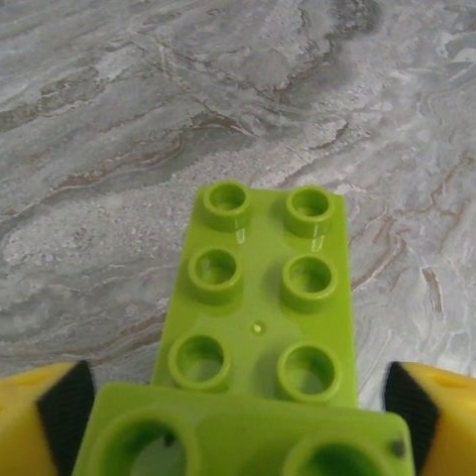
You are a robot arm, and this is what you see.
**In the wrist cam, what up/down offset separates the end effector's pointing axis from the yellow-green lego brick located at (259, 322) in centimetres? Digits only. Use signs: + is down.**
-3.0

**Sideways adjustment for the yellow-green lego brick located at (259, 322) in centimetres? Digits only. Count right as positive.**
0.4

